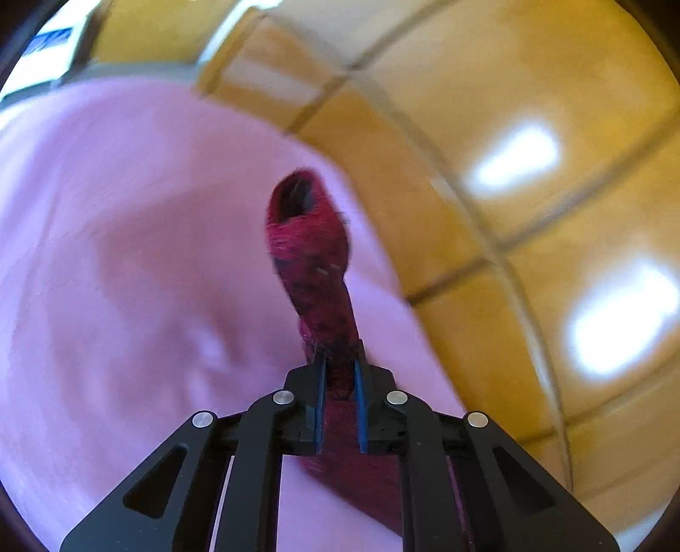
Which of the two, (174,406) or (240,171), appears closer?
(174,406)

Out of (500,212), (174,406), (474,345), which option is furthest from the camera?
(474,345)

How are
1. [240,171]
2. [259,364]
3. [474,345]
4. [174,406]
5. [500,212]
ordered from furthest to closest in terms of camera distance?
[474,345]
[500,212]
[240,171]
[259,364]
[174,406]

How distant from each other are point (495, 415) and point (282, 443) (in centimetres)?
55.0

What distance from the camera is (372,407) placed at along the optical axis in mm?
74

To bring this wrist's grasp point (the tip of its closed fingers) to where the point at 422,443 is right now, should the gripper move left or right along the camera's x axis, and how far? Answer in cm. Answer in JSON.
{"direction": "right", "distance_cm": 2.1}

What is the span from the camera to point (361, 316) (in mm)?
292

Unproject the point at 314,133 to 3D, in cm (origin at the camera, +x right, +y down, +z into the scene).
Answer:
(-4.9, -29.1, 44.9)

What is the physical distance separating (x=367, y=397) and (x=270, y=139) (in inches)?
14.16

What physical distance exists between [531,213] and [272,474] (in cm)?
42.5

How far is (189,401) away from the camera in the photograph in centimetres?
13.5

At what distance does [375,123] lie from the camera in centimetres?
38.8

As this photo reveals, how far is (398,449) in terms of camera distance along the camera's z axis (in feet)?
0.20

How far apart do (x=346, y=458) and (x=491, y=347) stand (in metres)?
0.37

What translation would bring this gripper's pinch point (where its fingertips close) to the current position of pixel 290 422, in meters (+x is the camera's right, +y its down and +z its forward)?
(-0.014, 0.006, -0.062)

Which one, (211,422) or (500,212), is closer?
(211,422)

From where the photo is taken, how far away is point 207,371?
0.15 meters

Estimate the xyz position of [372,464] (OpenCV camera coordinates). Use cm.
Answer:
(2.3, 12.4, 14.8)

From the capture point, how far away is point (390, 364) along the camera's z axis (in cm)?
28.4

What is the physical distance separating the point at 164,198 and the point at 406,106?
0.38 meters

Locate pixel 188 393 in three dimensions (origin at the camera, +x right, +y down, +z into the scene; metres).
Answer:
(-0.097, 0.070, 0.137)

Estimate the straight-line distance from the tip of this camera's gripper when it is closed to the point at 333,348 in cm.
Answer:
3.7

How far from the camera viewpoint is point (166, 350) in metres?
0.14

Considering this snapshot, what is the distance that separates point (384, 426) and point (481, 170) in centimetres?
39.3

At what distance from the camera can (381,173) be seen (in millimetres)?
420

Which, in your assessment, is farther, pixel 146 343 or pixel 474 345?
pixel 474 345

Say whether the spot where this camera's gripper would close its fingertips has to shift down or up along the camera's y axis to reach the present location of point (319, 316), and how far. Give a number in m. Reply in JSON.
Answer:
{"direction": "up", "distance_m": 0.024}
